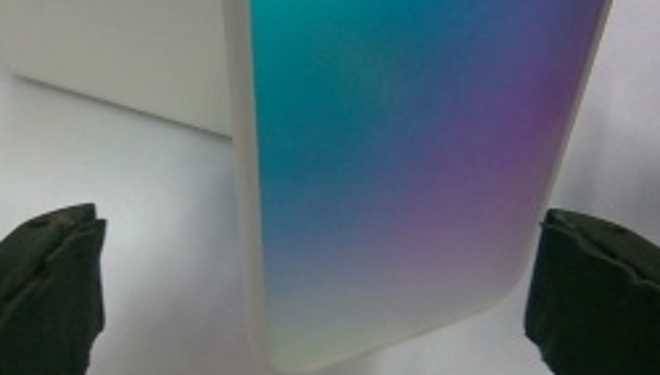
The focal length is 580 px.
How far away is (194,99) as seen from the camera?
270mm

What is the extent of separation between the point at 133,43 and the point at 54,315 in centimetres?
20.3

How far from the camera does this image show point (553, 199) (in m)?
0.277

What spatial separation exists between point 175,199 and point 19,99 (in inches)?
4.68

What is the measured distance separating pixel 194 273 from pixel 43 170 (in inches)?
3.95

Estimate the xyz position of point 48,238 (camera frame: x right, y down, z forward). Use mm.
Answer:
(-43, 8, 83)

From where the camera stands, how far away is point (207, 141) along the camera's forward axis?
289 mm

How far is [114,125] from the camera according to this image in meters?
0.293

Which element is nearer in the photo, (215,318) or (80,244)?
(80,244)

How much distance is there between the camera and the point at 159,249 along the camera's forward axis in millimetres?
246

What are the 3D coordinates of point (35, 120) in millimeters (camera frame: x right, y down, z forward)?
(-157, -36, 293)

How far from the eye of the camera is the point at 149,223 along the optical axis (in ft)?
0.838

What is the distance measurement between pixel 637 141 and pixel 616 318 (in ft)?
0.861

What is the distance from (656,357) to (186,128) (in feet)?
0.844

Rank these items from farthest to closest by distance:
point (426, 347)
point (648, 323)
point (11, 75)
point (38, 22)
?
point (11, 75) > point (38, 22) > point (426, 347) > point (648, 323)

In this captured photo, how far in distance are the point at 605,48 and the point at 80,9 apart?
286 mm

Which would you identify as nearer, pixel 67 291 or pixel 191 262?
pixel 67 291

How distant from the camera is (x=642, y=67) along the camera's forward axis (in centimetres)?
34.2

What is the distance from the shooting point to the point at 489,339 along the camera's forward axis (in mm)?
230

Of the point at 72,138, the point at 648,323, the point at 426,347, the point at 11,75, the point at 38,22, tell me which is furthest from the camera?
the point at 11,75

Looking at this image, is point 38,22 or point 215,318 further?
point 38,22

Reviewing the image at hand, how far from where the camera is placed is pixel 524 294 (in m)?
0.243

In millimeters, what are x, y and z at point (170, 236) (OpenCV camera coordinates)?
(-72, 22, 251)
